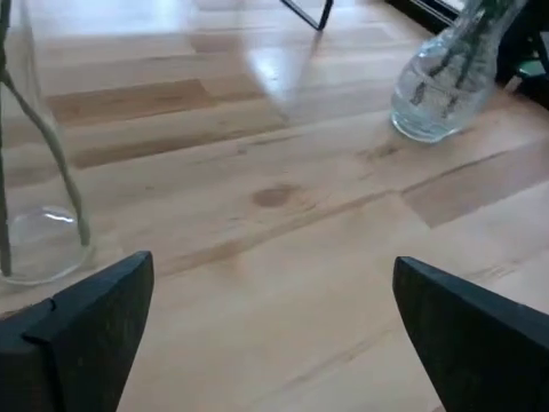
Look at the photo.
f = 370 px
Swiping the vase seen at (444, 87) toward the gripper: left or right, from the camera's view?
Left
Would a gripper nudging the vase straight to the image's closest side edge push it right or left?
Right
